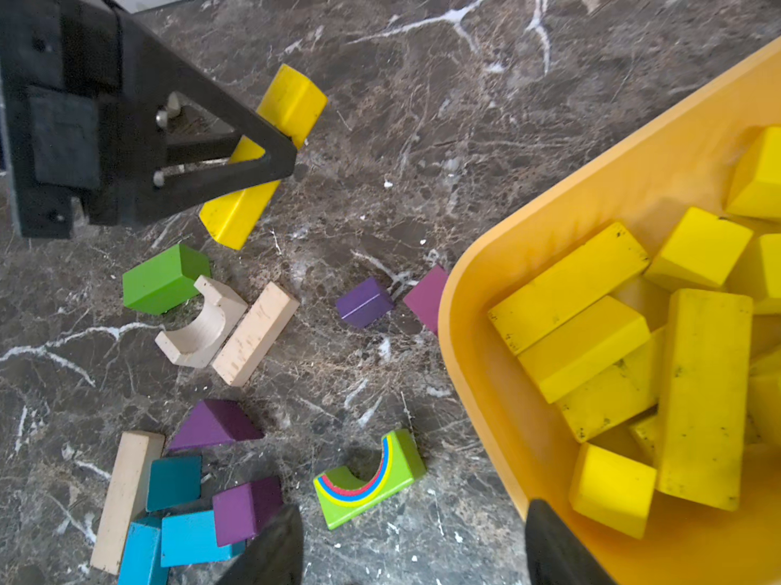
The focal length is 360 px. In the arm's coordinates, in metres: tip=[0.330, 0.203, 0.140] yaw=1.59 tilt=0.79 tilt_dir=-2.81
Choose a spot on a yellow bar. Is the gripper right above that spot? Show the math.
Yellow bar: at (701, 411)
Spot straight below the gripper: (480, 470)
Gap right in the picture ≈ 0.106 m
Gap up in the picture ≈ 0.030 m
Picture right, in the arm's axes = (cos(yaw), sin(yaw)) = (cos(1.59), sin(1.59)) = (-0.019, 1.000)
Picture up, in the arm's axes = (-sin(yaw), cos(yaw)) = (-1.000, -0.019)
Move = gap right · picture right + gap up · picture up = 0.106 · (-0.019, 1.000) + 0.030 · (-1.000, -0.019) = (-0.032, 0.105) m
New position = tip + move = (0.330, 0.203) + (-0.032, 0.105) = (0.298, 0.308) m
Distance to move = √((-0.032)² + 0.105²) = 0.110 m
Lined up (within 0.02 m)? 0.110 ≥ 0.02, so no
